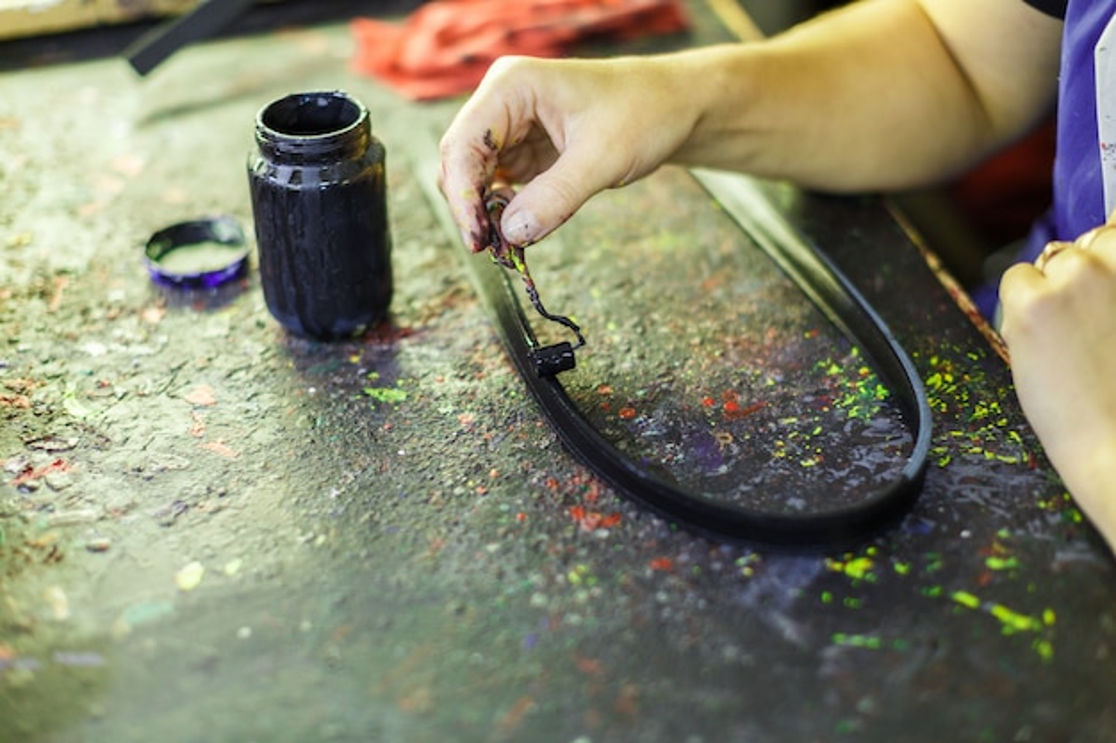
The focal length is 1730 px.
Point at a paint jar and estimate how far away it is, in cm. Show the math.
Pixel: (321, 214)
Edges: (309, 93), (334, 339)
Apparent span = √((334 - 309)² + (339 - 93)²) = 247 px
True span ≈ 10.4 cm
Depth = focal length · true span / apparent span = 1730 · 10.4 / 247 = 72.8 cm
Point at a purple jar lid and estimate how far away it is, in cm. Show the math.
Pixel: (196, 253)
Edges: (143, 261), (246, 246)
Apparent span = √((246 - 143)² + (261 - 246)²) = 104 px
True span ≈ 4.9 cm
Depth = focal length · true span / apparent span = 1730 · 4.9 / 104 = 81.5 cm
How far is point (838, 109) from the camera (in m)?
0.816
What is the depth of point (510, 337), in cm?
75.0
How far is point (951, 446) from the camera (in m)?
0.695
